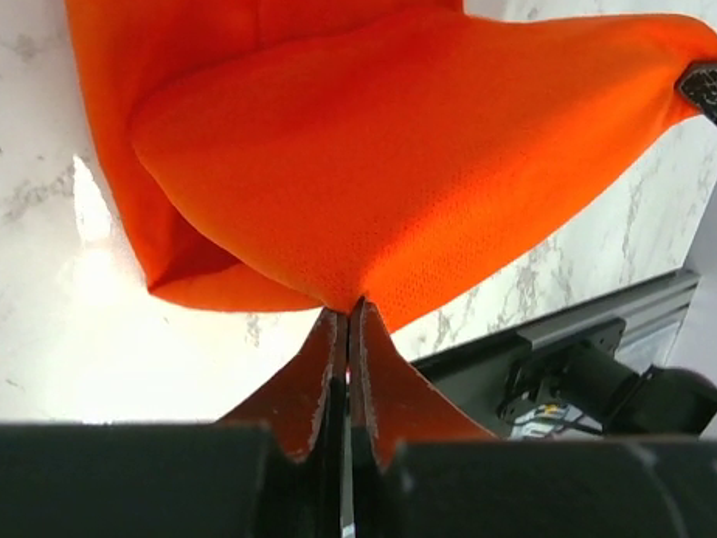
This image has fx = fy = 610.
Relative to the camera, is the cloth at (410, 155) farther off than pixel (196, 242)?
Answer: Nope
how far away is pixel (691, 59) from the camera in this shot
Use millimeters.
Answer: About 241 millimeters
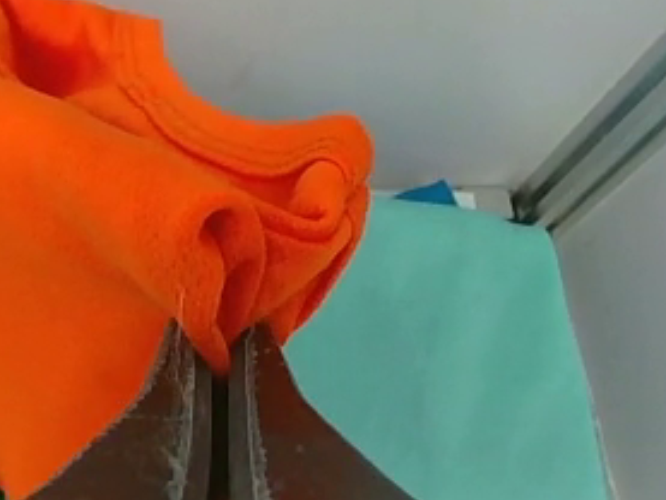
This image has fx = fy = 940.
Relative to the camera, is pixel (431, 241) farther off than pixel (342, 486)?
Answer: Yep
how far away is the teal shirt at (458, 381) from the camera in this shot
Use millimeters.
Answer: About 458 millimeters
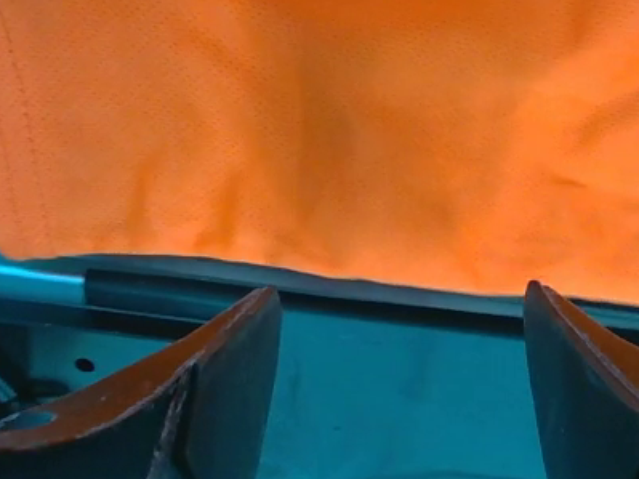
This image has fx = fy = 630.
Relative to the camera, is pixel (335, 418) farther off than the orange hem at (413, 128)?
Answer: Yep
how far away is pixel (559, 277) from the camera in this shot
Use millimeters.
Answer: About 184 millimeters
